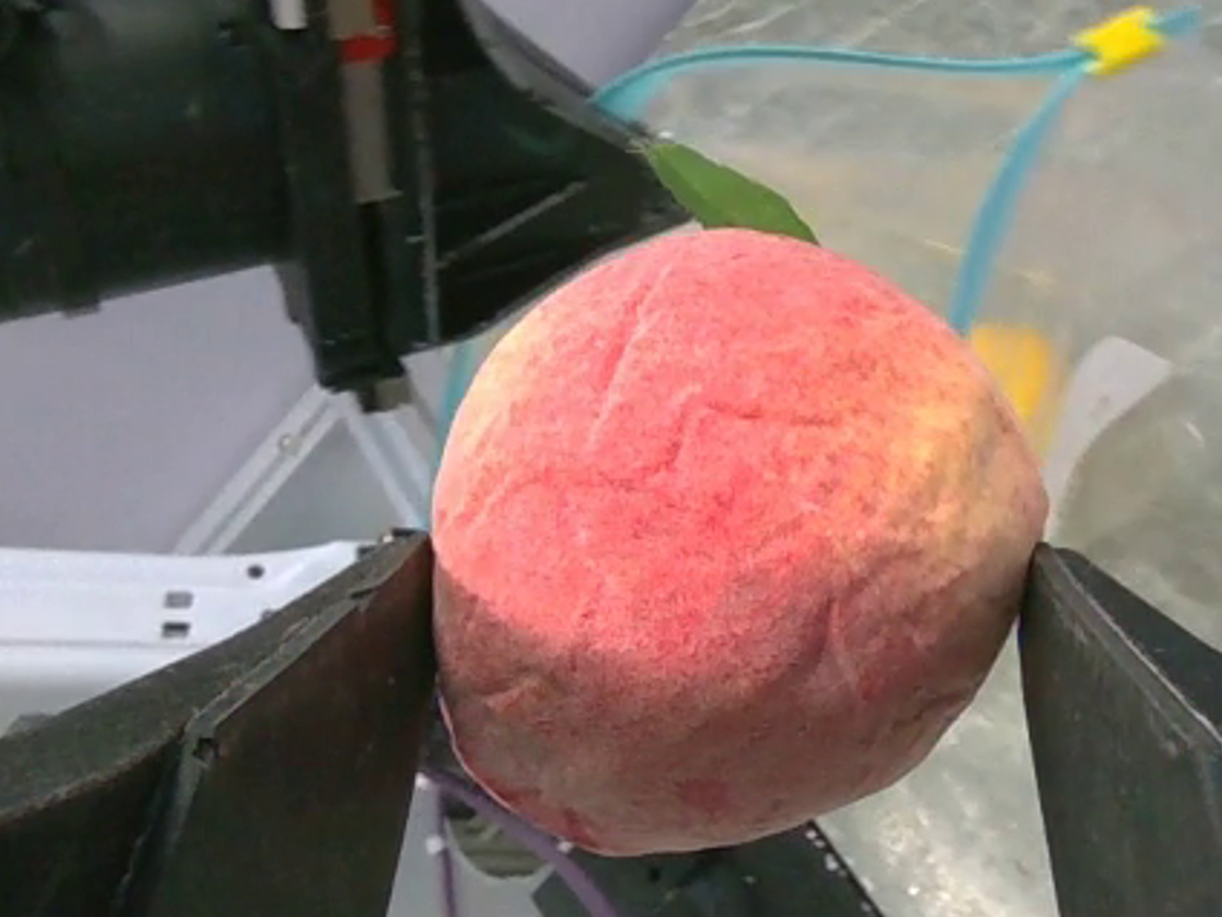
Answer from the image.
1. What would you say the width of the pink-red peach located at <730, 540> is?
6.3 cm
